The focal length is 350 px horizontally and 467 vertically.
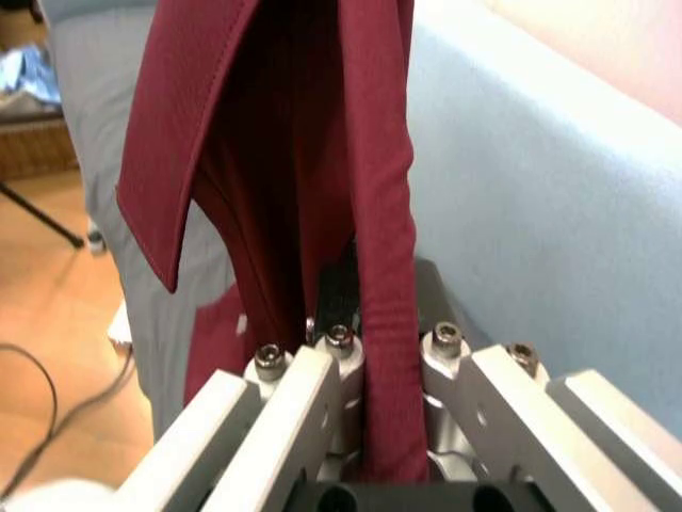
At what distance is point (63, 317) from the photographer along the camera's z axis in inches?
44.47

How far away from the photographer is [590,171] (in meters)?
0.497

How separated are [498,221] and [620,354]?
9.35 inches

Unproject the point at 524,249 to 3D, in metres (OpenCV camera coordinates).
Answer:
(0.327, -0.012, 0.602)

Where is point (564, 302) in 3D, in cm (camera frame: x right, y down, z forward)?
(37.2, 5.4, 56.5)

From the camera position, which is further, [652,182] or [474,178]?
[474,178]

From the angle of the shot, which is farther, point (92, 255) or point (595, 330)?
point (92, 255)

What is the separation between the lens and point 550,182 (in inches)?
21.36

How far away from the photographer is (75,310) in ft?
3.732

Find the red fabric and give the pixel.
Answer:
[298,160]

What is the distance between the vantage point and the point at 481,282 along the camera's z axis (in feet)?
2.294

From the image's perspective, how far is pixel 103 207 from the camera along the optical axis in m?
0.793

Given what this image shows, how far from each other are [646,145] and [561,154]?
0.324 ft

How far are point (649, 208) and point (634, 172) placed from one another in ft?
0.135

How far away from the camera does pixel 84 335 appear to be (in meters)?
1.101

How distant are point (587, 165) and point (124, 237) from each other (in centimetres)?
84.7

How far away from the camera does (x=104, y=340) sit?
3.580 ft
